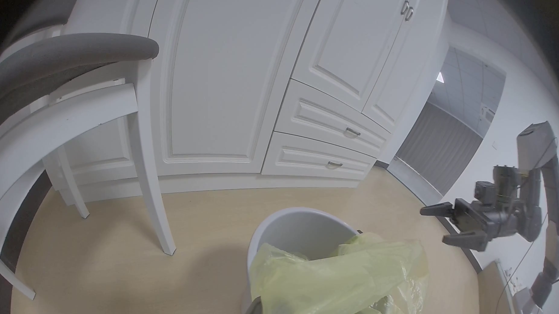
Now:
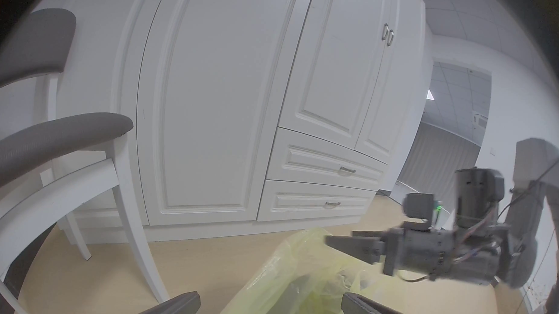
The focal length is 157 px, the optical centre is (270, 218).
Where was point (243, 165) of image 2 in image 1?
[252, 114]
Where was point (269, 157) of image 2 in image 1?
[279, 108]
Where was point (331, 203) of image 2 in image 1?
[334, 163]
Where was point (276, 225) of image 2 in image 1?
[279, 180]
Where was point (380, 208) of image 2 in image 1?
[377, 178]
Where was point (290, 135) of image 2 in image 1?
[302, 89]
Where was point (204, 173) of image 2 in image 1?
[212, 120]
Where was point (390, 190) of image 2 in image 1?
[388, 163]
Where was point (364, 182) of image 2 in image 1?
[367, 147]
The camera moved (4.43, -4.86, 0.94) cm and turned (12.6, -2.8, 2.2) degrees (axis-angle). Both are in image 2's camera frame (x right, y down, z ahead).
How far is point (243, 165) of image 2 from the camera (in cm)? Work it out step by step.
In image 1: (252, 114)
Lens distortion: too large to triangulate
Depth by eye ~ 48.5 cm
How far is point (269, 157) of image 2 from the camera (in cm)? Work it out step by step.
In image 1: (279, 108)
Lens distortion: too large to triangulate
Depth by eye ~ 50.4 cm
